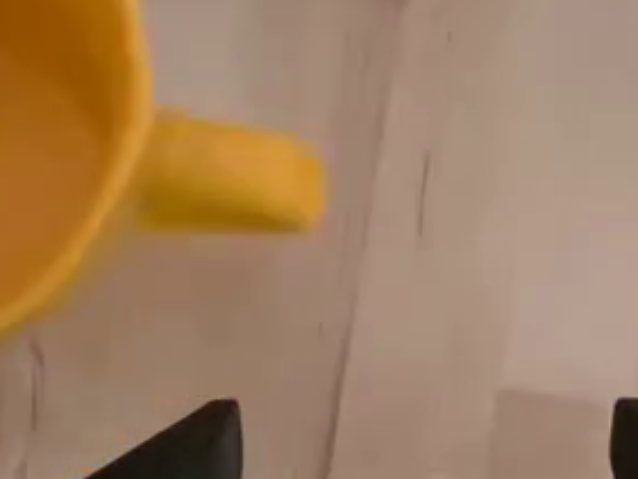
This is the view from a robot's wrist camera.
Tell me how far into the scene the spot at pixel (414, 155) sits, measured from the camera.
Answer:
Approx. 21.1 cm
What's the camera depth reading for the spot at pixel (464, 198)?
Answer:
Approx. 21.2 cm
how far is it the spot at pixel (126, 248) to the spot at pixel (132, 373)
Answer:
Approx. 3.2 cm
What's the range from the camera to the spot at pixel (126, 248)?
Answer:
Approx. 19.2 cm
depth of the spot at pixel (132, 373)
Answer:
Approx. 18.9 cm
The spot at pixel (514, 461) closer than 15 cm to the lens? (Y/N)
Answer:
N
